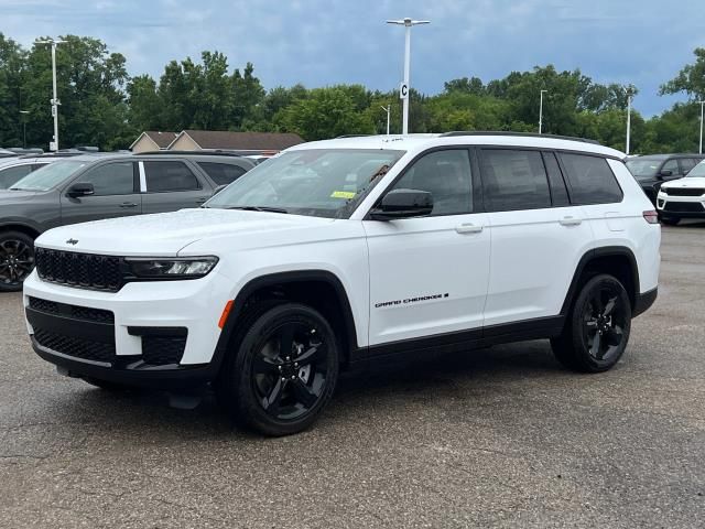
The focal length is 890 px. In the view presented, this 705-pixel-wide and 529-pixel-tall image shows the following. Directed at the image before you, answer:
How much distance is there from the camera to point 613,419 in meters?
5.58

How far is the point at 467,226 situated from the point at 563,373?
1742 millimetres

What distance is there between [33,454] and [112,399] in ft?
3.52

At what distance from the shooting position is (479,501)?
420cm

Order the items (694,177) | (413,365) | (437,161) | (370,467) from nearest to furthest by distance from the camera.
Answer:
1. (370,467)
2. (437,161)
3. (413,365)
4. (694,177)

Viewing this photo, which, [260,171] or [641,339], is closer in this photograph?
[260,171]

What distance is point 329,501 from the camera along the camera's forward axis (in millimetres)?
4168

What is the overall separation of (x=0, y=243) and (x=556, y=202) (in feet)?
23.8

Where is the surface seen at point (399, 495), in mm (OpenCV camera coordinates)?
(225, 1110, 4266)

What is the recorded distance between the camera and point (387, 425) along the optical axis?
537cm

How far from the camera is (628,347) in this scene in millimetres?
7875

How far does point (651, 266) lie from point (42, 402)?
478cm

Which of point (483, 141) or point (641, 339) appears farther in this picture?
point (641, 339)

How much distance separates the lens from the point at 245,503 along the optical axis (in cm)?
414

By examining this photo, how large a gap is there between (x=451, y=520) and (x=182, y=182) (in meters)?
8.87

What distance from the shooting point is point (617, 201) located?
703cm

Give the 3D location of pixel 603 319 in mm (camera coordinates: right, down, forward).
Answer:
(1945, 423, 6883)

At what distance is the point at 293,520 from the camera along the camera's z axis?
396 centimetres

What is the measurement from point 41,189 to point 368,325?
753cm

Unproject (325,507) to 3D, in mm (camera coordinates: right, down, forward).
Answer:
(-125, 1125, 4105)

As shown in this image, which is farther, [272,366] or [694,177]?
[694,177]

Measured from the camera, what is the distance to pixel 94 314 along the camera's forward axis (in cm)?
477

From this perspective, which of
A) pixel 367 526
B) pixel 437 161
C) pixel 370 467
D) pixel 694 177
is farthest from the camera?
pixel 694 177
